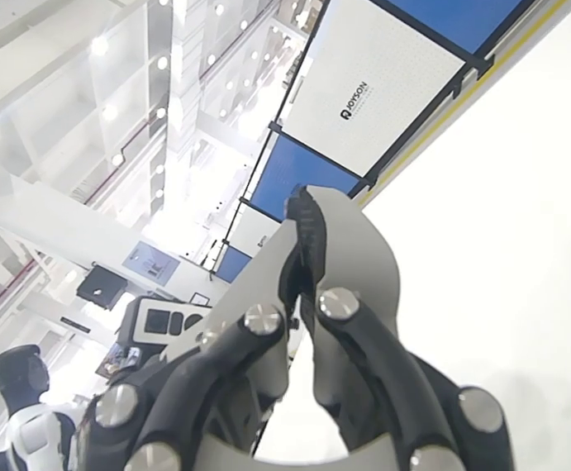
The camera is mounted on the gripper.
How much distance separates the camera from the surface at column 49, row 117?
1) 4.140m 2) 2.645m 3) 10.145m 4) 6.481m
4)
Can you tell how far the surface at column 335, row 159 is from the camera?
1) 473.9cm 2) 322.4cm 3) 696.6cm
2)
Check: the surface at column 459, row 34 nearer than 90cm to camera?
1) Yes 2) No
2)
